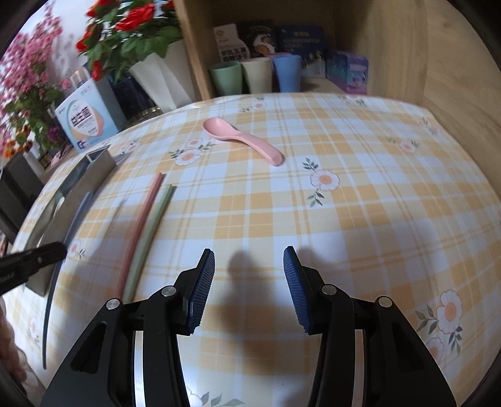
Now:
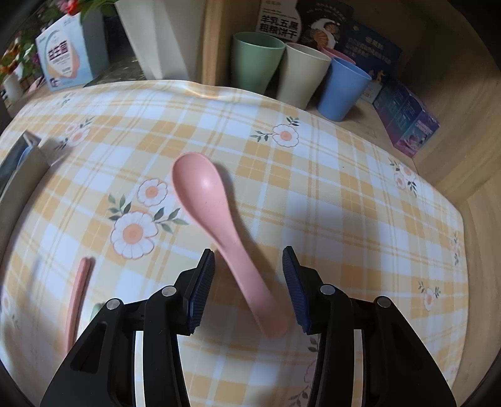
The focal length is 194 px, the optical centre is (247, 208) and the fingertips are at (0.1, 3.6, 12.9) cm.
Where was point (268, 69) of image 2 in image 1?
[237, 80]
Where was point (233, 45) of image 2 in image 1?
[211, 74]
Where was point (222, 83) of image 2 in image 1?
[214, 96]
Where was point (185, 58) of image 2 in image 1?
[186, 91]
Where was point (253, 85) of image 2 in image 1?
[233, 92]
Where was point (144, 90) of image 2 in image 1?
[169, 115]
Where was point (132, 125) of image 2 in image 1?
[169, 130]
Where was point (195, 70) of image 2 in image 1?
[195, 97]
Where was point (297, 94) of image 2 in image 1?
[261, 87]
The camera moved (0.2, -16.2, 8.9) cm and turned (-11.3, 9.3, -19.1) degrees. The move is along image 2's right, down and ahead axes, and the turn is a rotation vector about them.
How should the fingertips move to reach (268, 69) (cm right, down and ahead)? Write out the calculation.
In image 1: (237, 80)
Lens distortion: too large to triangulate
Depth ≈ 20.8 cm
Right of the camera ≈ 2.8 cm
Down from the camera ≈ -18.3 cm
From the fingertips = (right, down, depth) − fingertips = (2.8, -18.3, 20.8) − (0.1, 3.6, 12.9) = (2.7, -21.9, 7.9) cm
Would the fingertips close on that exact spot? no
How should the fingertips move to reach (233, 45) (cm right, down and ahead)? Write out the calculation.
In image 1: (211, 74)
Lens distortion: too large to triangulate
Depth ≈ 17.6 cm
Right of the camera ≈ -1.7 cm
Down from the camera ≈ -20.0 cm
From the fingertips = (right, down, depth) − fingertips = (-1.7, -20.0, 17.6) − (0.1, 3.6, 12.9) = (-1.8, -23.6, 4.7) cm
Would the fingertips close on that exact spot? no
